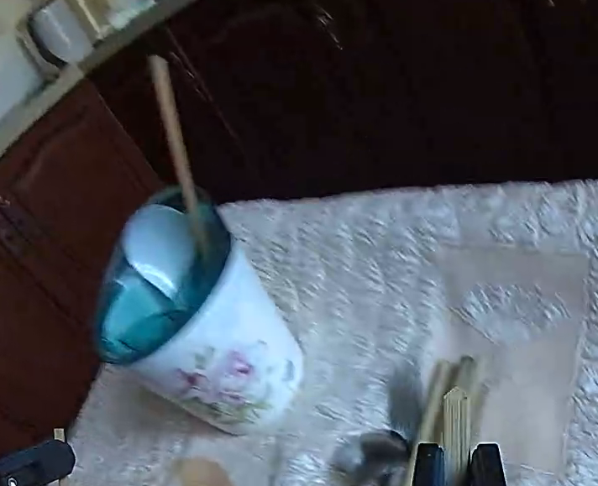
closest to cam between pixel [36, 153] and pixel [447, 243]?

pixel [447, 243]

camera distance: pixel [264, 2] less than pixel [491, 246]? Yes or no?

no

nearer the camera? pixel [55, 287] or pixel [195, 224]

pixel [195, 224]

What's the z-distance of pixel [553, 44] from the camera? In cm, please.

72.5

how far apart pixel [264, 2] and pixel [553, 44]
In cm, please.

53.6

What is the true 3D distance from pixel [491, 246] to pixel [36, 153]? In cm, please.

126.5

